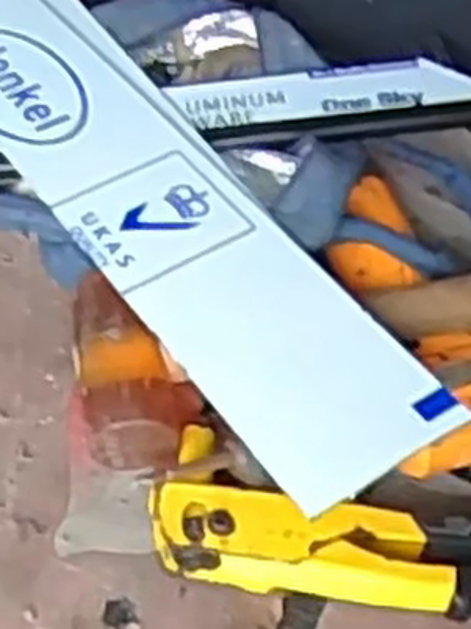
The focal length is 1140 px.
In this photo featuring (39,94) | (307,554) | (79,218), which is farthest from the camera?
(39,94)

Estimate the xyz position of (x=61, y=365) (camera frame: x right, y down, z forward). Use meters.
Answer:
(-0.092, 0.027, 0.610)

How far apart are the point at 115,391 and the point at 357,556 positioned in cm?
13.4

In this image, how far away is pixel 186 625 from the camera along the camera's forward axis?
0.53 meters

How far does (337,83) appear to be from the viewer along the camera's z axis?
0.67 metres

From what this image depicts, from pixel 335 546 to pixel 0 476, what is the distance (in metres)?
0.16

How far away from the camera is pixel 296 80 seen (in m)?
0.68

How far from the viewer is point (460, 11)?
2.344 feet

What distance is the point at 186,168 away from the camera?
0.62m

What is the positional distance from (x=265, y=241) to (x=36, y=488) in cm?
16.6

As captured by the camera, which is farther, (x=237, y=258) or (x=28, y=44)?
(x=28, y=44)

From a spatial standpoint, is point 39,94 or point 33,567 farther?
point 39,94

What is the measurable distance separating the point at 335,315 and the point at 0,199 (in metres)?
0.20

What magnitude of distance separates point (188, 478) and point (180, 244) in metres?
0.12

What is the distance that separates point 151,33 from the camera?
2.309ft

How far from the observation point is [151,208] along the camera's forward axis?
1.973 feet

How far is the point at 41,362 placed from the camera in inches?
24.34

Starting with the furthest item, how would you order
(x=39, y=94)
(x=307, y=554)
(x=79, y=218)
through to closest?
(x=39, y=94) > (x=79, y=218) > (x=307, y=554)

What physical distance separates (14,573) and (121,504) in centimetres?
6.0

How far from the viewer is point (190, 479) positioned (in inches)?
21.70

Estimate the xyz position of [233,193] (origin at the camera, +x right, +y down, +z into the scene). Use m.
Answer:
(-0.001, -0.065, 0.612)

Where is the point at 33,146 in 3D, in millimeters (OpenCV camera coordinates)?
(-114, -94, 634)

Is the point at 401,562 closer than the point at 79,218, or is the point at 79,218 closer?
the point at 401,562
